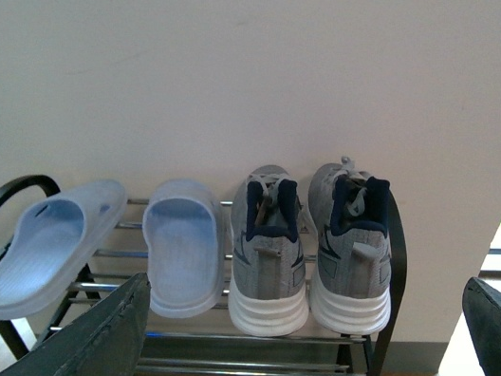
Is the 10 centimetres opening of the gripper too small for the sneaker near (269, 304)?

no

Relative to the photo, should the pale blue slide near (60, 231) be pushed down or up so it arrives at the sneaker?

down

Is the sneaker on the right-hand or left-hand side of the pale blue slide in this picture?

right

